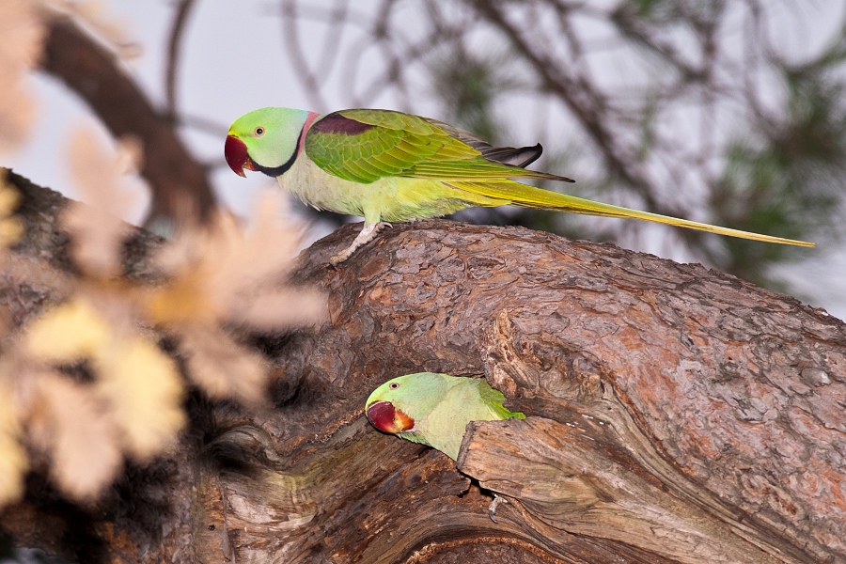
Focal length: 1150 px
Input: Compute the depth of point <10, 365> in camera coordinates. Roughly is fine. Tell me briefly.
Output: About 592 mm.
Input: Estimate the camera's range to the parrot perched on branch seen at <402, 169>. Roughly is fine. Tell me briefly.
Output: Somewhere near 1039 mm.
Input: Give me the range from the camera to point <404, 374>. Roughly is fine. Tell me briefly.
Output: That's 975 mm.
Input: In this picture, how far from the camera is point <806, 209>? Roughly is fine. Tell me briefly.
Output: Looks like 1474 mm.
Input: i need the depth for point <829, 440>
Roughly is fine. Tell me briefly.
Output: About 836 mm.
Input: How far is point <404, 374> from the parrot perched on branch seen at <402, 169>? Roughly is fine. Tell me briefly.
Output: It's about 191 mm.
